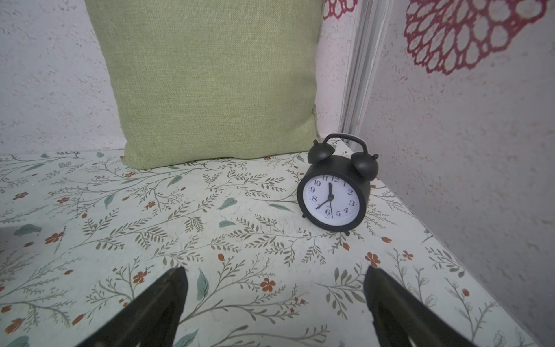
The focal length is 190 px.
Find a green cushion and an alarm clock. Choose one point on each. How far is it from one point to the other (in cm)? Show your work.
Green cushion: pixel (211, 64), depth ≈ 30.1 cm
Alarm clock: pixel (334, 184), depth ≈ 24.0 cm
Difference in the image plane ≈ 24.2 cm
Depth difference = 30.1 − 24.0 = 6.1 cm
Total distance = √(difference in the image plane² + depth difference²) = √(24.2² + 6.1²) = 25.0 cm
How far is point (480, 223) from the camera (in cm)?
25.7
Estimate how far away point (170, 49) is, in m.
0.284
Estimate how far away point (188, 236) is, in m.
0.254
